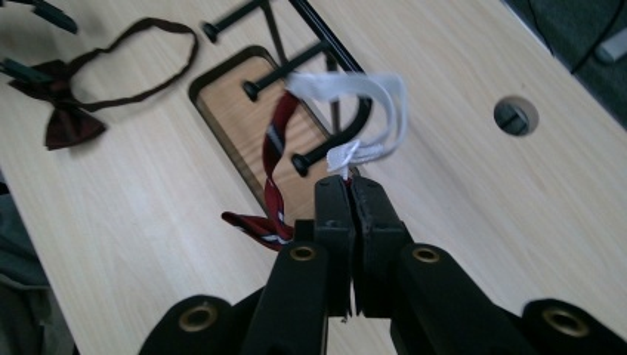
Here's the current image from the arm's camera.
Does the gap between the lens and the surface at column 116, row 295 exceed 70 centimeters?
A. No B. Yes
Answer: A
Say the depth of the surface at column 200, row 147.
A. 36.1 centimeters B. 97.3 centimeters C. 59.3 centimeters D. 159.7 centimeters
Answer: A
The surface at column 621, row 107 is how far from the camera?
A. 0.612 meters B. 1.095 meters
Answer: B
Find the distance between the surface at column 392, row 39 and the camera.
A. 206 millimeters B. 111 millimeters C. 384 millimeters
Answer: C
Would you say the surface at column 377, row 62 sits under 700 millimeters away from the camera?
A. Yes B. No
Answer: A
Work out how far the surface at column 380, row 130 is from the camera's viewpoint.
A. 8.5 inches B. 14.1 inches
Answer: B
